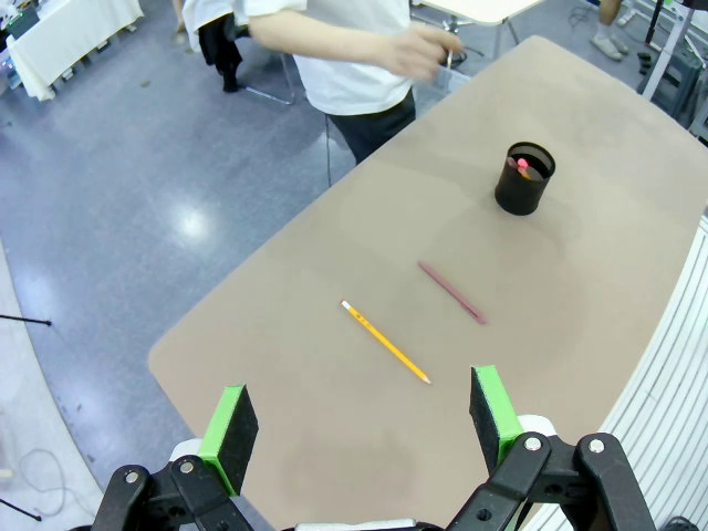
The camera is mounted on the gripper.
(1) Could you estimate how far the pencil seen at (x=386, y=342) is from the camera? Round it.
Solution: Approximately 58 cm.
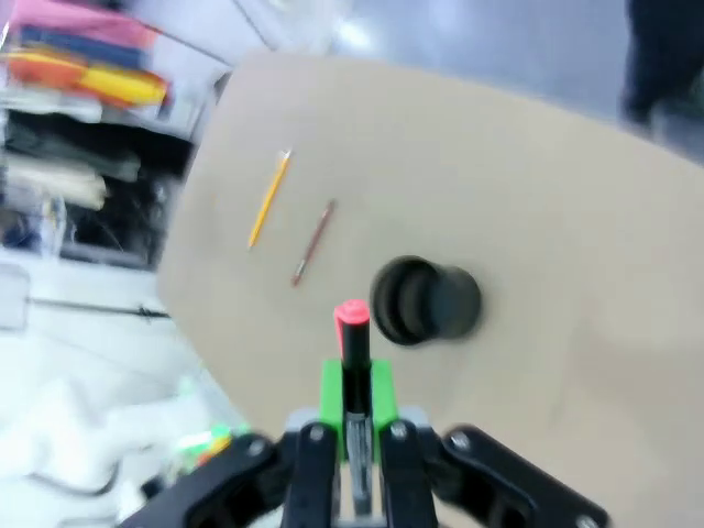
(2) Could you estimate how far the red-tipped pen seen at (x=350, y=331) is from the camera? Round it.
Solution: Approximately 13 cm.
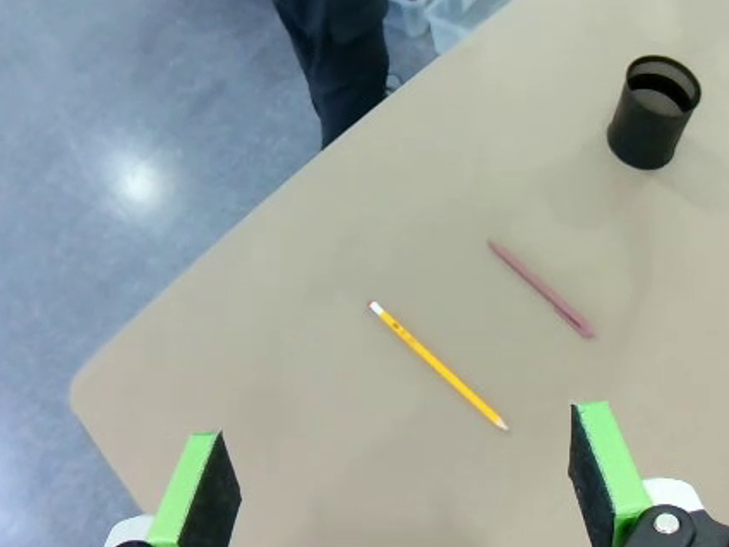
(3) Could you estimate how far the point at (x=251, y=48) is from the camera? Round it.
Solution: Approximately 207 cm.
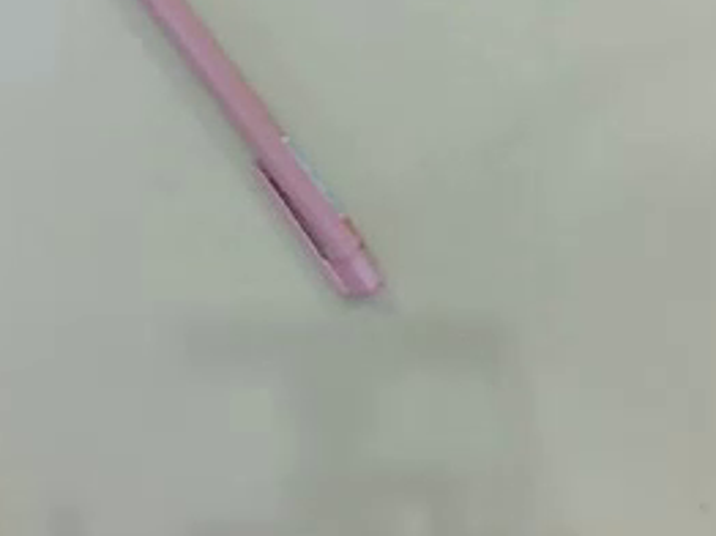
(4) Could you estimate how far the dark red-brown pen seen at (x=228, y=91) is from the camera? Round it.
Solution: Approximately 26 cm.
